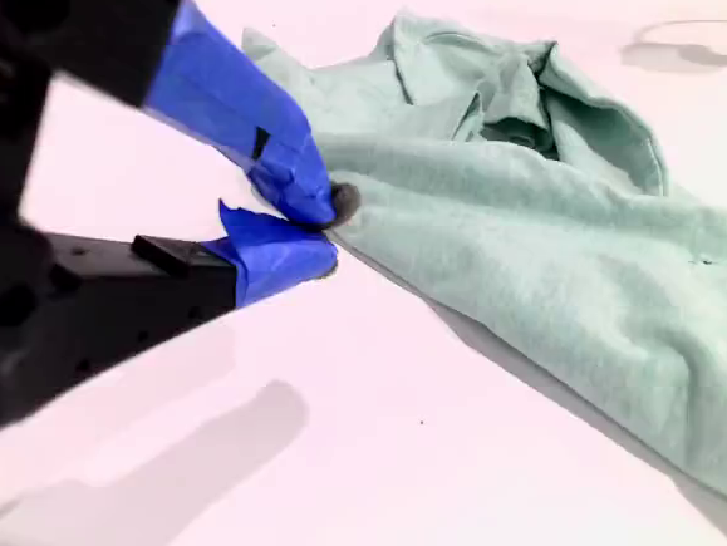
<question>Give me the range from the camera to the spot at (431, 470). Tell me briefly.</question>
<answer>About 13.4 cm.</answer>
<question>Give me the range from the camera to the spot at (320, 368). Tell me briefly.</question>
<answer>About 16.0 cm.</answer>
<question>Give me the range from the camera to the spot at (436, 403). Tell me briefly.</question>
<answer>About 14.8 cm.</answer>
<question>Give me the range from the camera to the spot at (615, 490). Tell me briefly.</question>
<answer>About 12.8 cm.</answer>
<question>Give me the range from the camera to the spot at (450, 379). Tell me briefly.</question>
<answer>About 15.4 cm.</answer>
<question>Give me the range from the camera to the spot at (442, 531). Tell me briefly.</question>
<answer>About 12.3 cm.</answer>
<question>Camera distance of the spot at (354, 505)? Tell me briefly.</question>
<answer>12.9 cm.</answer>
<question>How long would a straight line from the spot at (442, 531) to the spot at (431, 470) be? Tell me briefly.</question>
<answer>I'd say 1.5 cm.</answer>
